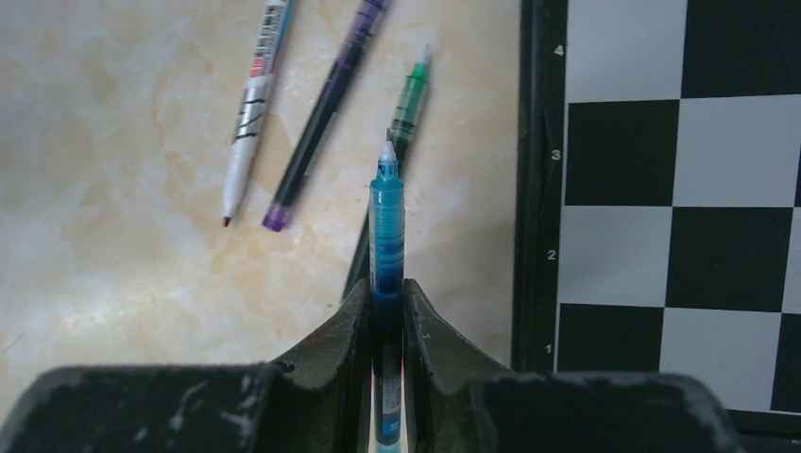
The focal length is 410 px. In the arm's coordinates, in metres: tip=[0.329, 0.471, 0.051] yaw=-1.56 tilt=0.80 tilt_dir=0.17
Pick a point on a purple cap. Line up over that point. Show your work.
Purple cap: at (279, 212)
Going straight down, the gripper lands at: (402, 270)
Error right in the image ≈ -0.053 m
Error up in the image ≈ 0.025 m
Image right, in the arm's axes = (cos(yaw), sin(yaw)) = (cos(-1.56), sin(-1.56)) = (0.011, -1.000)
Image up, in the arm's axes = (-sin(yaw), cos(yaw)) = (1.000, 0.011)
Move = error right × image right + error up × image up = -0.053 × (0.011, -1.000) + 0.025 × (1.000, 0.011) = (0.024, 0.053) m
Goal = tip + move = (0.329, 0.471) + (0.024, 0.053) = (0.353, 0.524) m
Distance to move = √(0.024² + 0.053²) = 0.058 m
Lined up already (within 0.02 m)? 0.058 ≥ 0.02, so no
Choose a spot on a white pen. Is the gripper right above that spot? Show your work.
White pen: at (274, 27)
Going straight down, the gripper lands at: (402, 270)
Error right in the image ≈ -0.053 m
Error up in the image ≈ 0.102 m
Image right, in the arm's axes = (cos(yaw), sin(yaw)) = (cos(-1.56), sin(-1.56)) = (0.011, -1.000)
Image up, in the arm's axes = (-sin(yaw), cos(yaw)) = (1.000, 0.011)
Move = error right × image right + error up × image up = -0.053 × (0.011, -1.000) + 0.102 × (1.000, 0.011) = (0.101, 0.054) m
Goal = tip + move = (0.329, 0.471) + (0.101, 0.054) = (0.430, 0.525) m
Distance to move = √(0.101² + 0.054²) = 0.115 m
Lined up (within 0.02 m)? 0.115 ≥ 0.02, so no
